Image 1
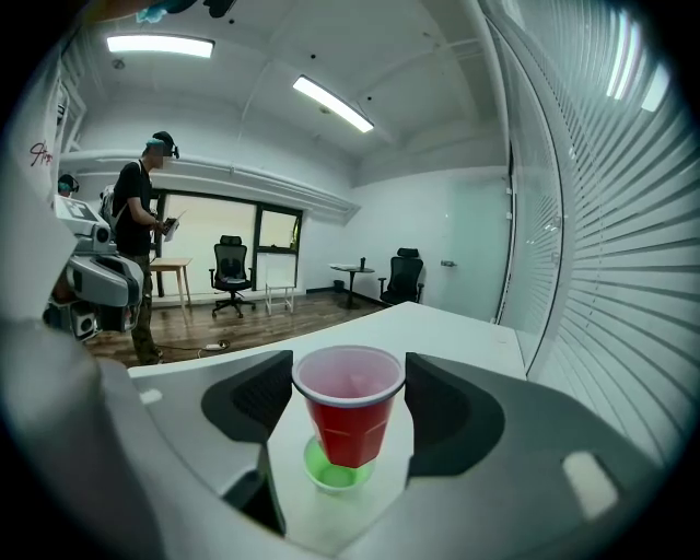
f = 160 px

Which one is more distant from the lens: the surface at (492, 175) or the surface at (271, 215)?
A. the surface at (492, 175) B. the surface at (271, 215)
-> B
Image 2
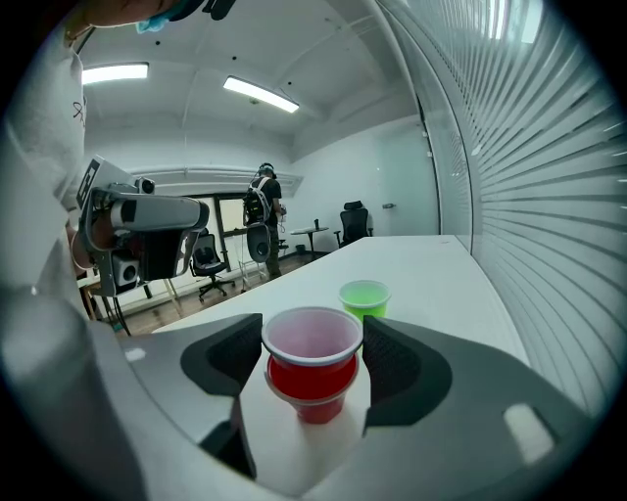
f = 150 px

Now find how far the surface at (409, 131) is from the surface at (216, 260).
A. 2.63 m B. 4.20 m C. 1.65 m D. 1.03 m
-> B
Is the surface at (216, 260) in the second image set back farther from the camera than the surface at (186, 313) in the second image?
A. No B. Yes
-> B
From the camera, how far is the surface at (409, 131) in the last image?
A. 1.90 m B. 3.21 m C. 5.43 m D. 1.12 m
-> A
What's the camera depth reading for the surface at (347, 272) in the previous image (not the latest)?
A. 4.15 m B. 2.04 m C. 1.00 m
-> A
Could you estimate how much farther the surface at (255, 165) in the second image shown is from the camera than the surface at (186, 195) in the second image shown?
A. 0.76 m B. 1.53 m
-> A
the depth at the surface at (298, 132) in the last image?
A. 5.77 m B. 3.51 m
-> B
